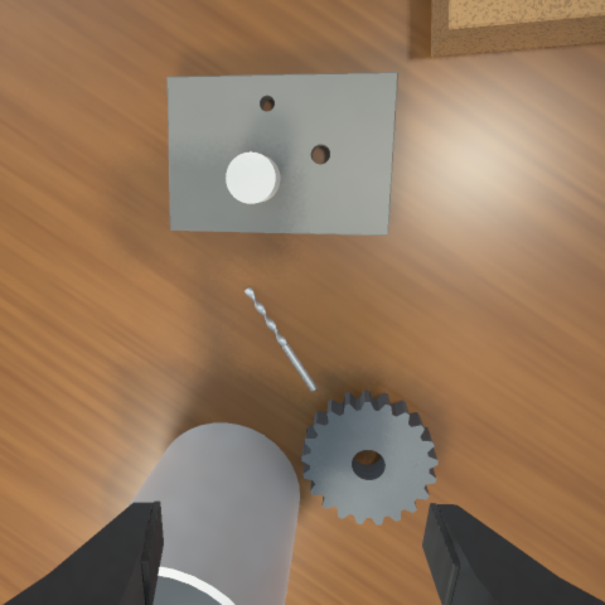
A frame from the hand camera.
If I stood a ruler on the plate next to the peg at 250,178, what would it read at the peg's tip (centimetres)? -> 1.6 cm
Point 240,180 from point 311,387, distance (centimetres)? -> 9.7 cm
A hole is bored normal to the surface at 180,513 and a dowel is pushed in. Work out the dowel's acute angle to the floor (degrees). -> 0°
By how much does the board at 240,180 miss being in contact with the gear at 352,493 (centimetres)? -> 7.0 cm
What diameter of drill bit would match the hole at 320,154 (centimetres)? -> 0.8 cm
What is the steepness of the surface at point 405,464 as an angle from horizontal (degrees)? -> 0°
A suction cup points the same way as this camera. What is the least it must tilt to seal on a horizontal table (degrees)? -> 13°
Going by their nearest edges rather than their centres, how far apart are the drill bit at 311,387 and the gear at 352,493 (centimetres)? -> 0.8 cm
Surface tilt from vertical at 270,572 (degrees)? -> 0°
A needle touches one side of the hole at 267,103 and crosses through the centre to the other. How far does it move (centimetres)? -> 0.6 cm
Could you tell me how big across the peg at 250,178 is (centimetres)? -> 1.9 cm
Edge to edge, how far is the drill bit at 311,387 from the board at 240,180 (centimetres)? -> 2.5 cm
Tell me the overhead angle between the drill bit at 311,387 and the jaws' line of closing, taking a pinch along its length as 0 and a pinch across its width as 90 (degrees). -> 55°
